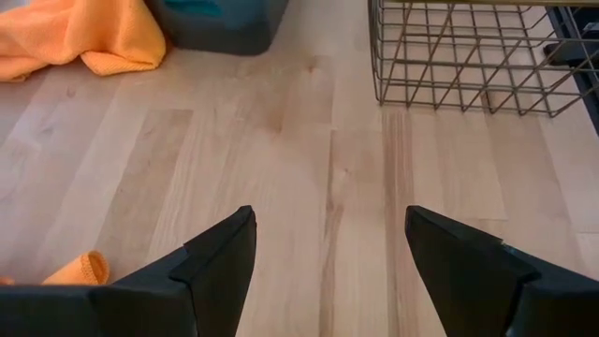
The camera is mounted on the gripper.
The point at (68, 27) closer than 5.7 inches to the lens?
A. No
B. Yes
A
Estimate the distance between the camera and the point at (524, 43).
A. 42.6 inches
B. 6.7 inches
C. 12.4 inches
D. 23.0 inches
C
What's the range from the camera to the point at (451, 148)?
A. 3.5 inches
B. 10.4 inches
C. 6.0 inches
B
The point at (490, 92) is less than 9 inches from camera, true?
A. No
B. Yes
A
Where along the depth axis is the point at (208, 133), counting from the camera?
A. 11.4 inches
B. 7.0 inches
A
What's the spatial distance between the point at (423, 139) and the point at (208, 133)?
A. 7.9 inches
B. 3.9 inches
A
